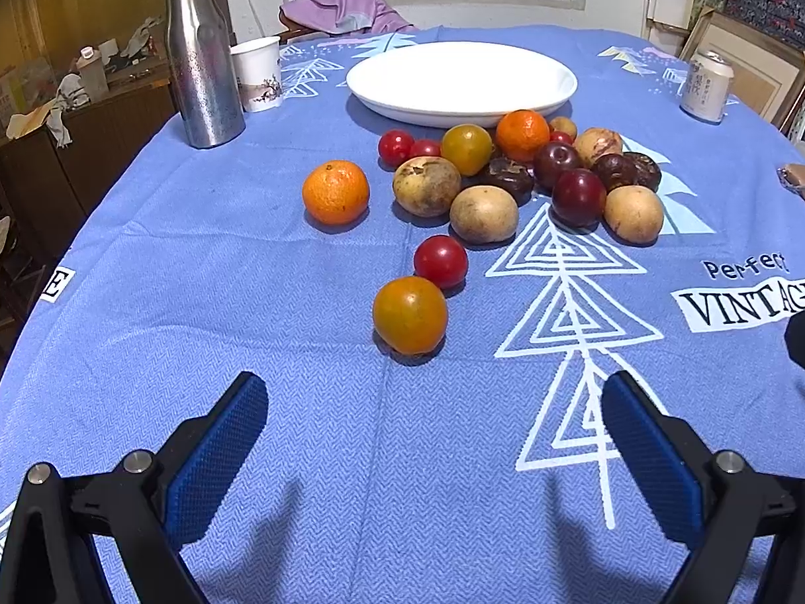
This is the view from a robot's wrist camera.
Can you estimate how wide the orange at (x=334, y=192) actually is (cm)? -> 4.6 centimeters
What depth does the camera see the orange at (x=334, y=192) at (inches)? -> 10.2 inches
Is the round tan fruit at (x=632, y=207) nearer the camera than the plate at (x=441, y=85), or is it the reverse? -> The round tan fruit
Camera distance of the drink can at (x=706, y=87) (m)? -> 0.401 meters
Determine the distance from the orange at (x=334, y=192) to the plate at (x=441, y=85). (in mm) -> 268 millimeters
